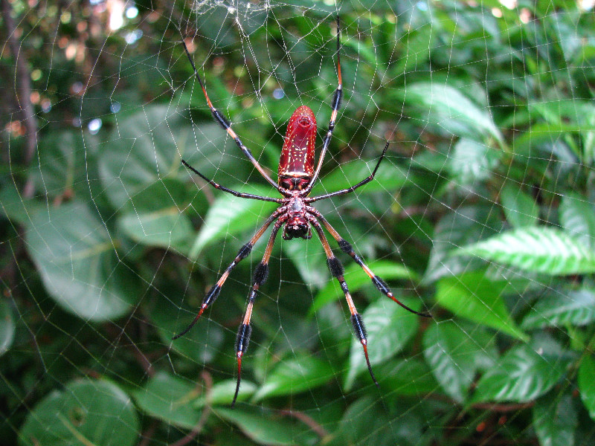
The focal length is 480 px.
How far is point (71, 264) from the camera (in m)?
0.126
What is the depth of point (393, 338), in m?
0.109
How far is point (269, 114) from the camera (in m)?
0.140
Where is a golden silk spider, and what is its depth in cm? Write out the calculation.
Location: (292, 209)
Opposite edges: (233, 403), (337, 19)
Size in pixels = √((337 − 233)² + (403 − 19)²) = 398 px
True size ≈ 10.5 cm
Distance = focal length × true size / size in pixels = 480 × 10.5 / 398 = 12.7 cm
